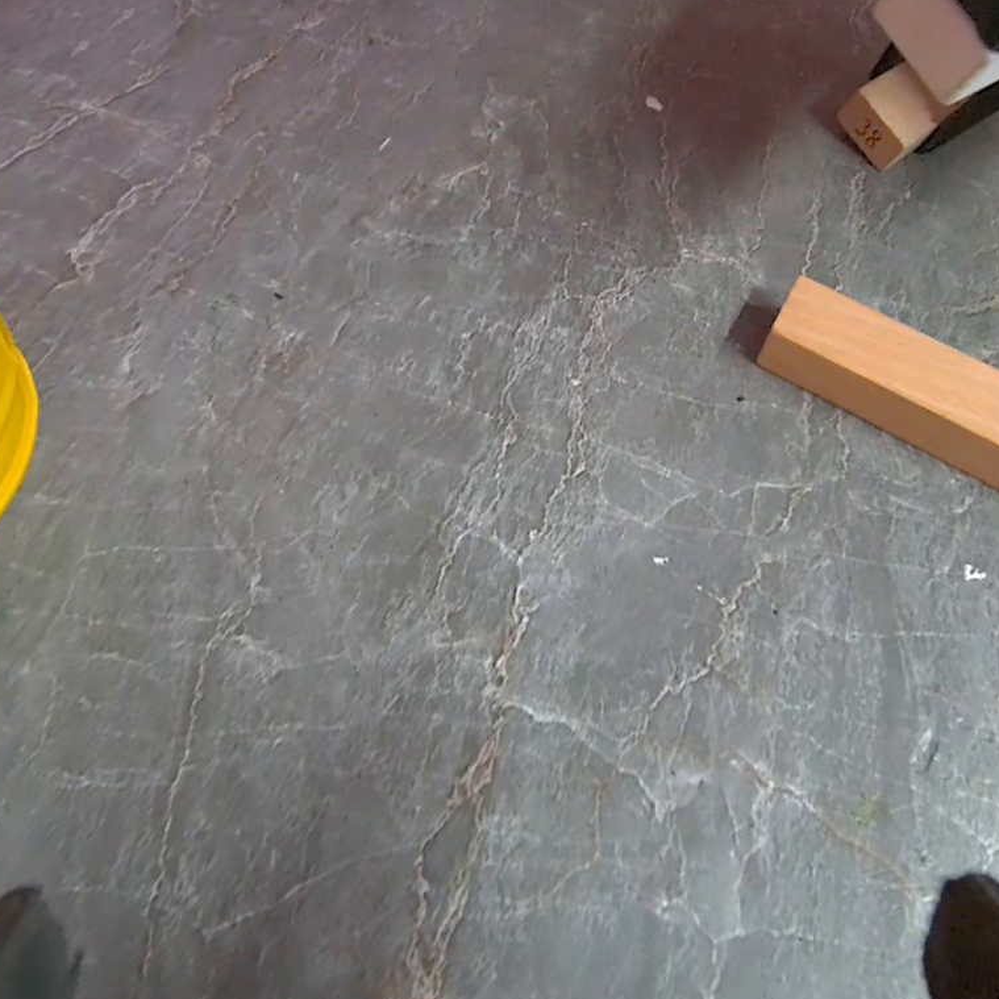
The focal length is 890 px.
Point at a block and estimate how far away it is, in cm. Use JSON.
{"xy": [837, 349], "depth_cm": 24.6}
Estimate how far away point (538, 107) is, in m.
0.314
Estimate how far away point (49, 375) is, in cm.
23.7
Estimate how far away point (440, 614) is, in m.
0.210
